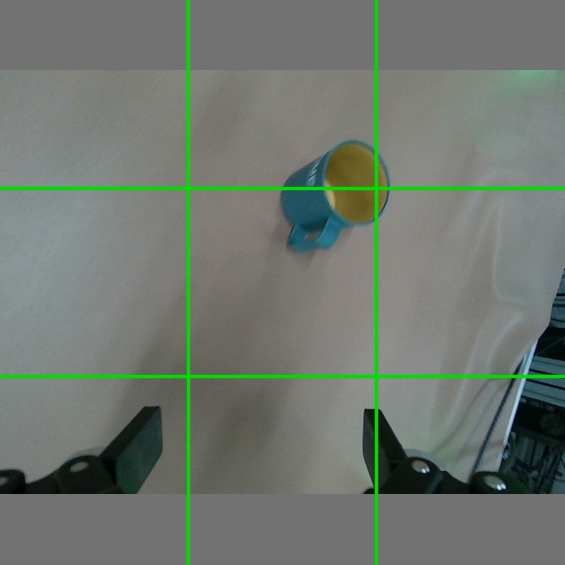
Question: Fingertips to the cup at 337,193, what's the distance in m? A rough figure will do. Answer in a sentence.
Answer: It measures 0.29 m.

